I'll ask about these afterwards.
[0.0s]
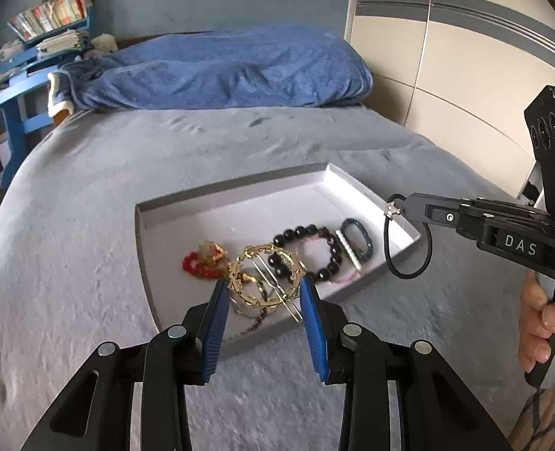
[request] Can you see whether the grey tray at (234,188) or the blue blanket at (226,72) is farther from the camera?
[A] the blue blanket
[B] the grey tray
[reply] A
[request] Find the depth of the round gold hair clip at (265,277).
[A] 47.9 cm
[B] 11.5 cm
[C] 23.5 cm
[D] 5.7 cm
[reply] C
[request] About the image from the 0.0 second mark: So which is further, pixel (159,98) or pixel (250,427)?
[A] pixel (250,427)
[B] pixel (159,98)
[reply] B
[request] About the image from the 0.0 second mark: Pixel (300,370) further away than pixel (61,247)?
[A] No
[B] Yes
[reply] A
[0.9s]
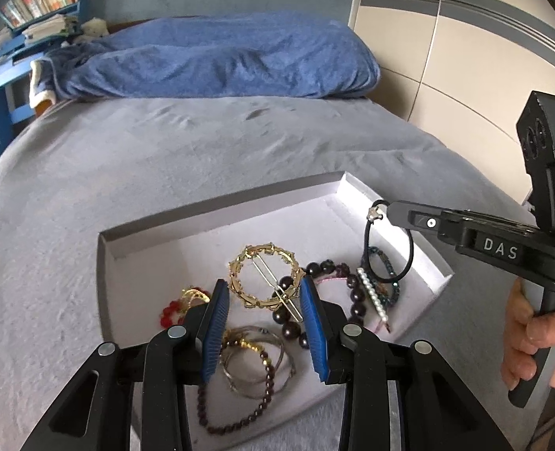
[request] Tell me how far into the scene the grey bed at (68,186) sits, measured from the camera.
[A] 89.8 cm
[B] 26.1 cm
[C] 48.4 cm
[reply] B
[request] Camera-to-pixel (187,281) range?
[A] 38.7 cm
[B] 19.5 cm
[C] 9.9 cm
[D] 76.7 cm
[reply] B
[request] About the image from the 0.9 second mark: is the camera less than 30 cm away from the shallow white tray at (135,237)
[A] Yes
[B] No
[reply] A
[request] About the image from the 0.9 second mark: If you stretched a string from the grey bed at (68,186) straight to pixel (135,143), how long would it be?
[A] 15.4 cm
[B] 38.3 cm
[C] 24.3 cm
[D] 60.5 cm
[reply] A
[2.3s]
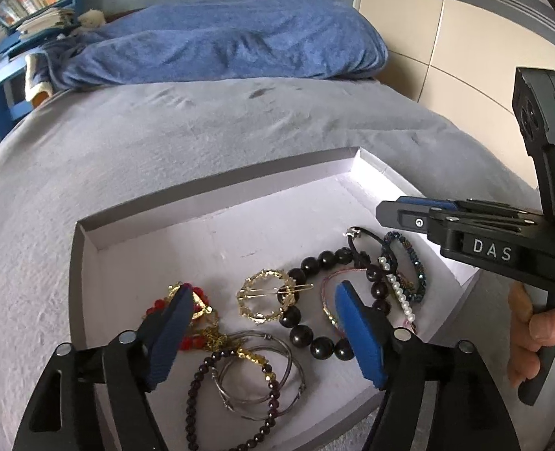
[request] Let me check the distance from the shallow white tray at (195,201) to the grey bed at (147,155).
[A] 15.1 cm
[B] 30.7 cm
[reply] A
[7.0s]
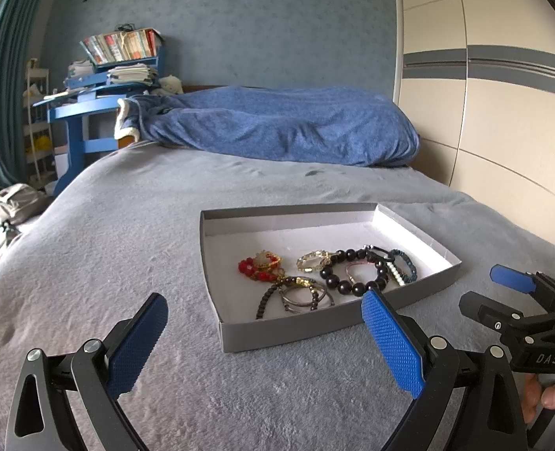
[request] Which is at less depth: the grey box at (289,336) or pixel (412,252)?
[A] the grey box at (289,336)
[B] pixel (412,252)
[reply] A
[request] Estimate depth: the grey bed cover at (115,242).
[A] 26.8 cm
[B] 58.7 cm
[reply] A
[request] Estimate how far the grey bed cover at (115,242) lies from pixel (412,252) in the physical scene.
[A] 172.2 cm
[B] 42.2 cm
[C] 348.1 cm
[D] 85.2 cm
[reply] B
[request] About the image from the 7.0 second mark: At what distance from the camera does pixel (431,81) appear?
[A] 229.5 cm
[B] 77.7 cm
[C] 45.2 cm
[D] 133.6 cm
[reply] D
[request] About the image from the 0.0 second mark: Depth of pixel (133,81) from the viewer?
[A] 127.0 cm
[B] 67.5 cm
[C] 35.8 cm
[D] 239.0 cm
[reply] B
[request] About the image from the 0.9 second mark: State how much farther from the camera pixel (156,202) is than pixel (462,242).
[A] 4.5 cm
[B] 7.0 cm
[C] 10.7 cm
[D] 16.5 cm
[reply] D
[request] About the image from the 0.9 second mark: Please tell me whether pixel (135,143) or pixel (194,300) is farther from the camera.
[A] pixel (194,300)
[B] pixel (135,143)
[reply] B
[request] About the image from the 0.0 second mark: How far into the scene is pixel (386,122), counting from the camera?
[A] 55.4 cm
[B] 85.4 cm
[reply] B
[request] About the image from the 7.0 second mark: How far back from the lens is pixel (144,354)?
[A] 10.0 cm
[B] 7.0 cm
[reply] B
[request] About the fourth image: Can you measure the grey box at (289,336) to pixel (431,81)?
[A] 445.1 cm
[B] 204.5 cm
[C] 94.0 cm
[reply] B
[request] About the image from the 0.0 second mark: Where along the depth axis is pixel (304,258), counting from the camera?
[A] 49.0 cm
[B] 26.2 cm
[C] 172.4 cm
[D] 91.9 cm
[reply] B
